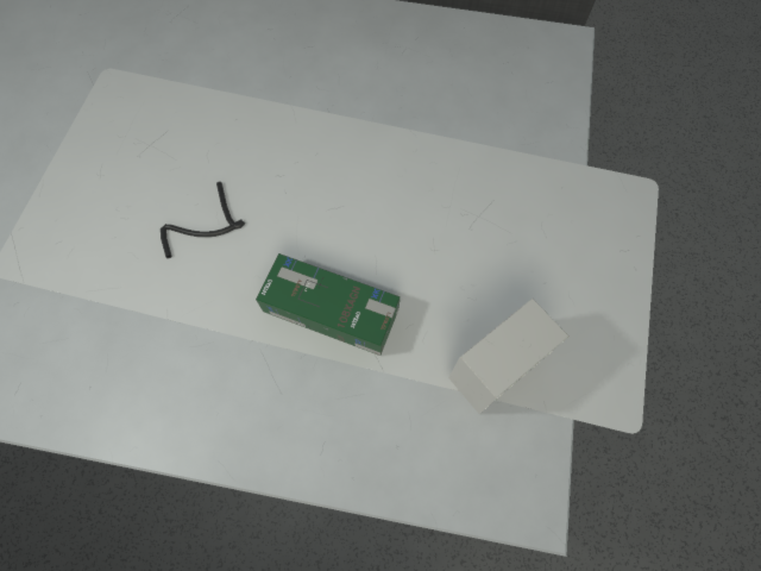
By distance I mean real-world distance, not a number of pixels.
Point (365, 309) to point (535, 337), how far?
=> roughly 0.150 meters
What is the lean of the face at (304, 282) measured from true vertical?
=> roughly 90 degrees
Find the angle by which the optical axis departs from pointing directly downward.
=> roughly 22 degrees
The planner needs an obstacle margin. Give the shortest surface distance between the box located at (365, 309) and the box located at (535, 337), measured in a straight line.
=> roughly 0.066 meters
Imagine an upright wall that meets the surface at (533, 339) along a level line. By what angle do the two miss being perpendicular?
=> roughly 0 degrees
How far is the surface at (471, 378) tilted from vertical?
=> roughly 1 degree
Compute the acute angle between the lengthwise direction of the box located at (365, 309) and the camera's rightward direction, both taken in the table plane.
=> roughly 21 degrees
